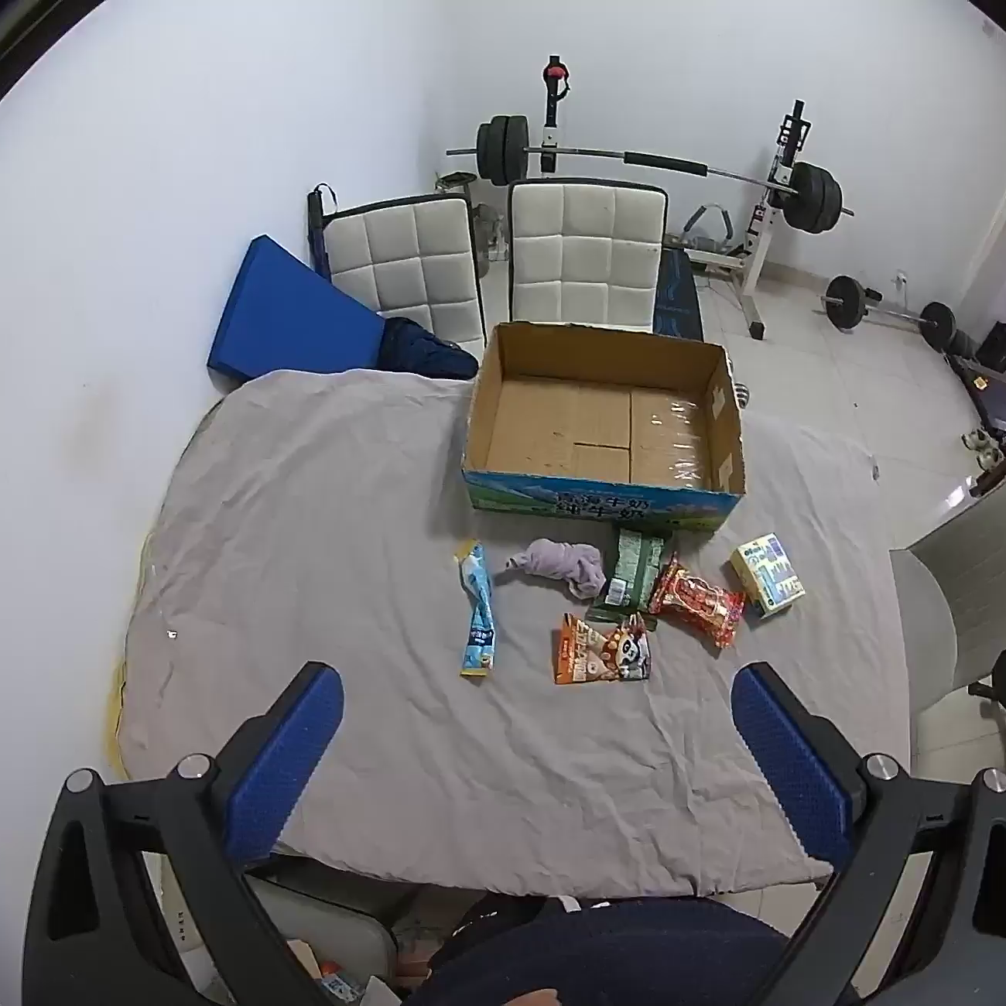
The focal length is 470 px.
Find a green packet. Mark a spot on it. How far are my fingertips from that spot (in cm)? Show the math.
Where the fingertips would meet: pixel (532, 636), depth ~ 13.1 cm
Green packet: pixel (628, 592), depth ~ 56.3 cm
Ahead = object depth - fingertip depth = 56.3 - 13.1 = 43.2 cm
Right of the fingertips ~ 11.7 cm
Down from the fingertips ~ 6.2 cm
Total distance = sqrt(ahead**2 + right**2 + down**2) = sqrt(43.2**2 + 11.7**2 + 6.2**2) = 45.2 cm
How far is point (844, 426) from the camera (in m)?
1.619
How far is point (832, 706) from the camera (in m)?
0.501
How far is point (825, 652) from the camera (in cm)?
53.7
